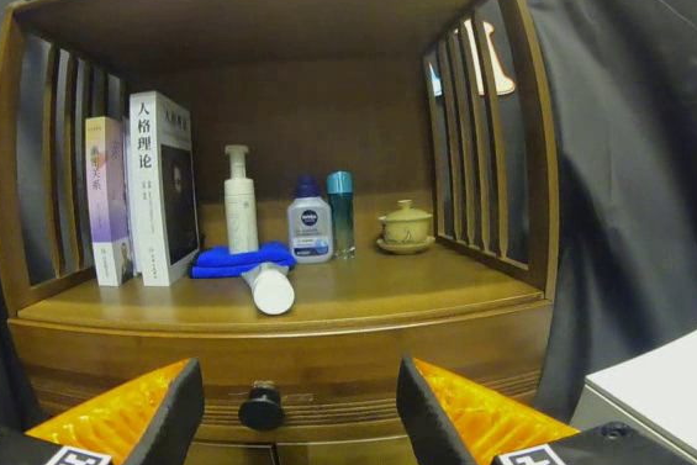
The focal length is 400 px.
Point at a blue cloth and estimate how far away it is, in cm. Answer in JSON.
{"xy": [217, 265], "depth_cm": 50.9}
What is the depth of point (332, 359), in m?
0.321
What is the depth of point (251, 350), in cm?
32.0
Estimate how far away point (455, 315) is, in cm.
33.3
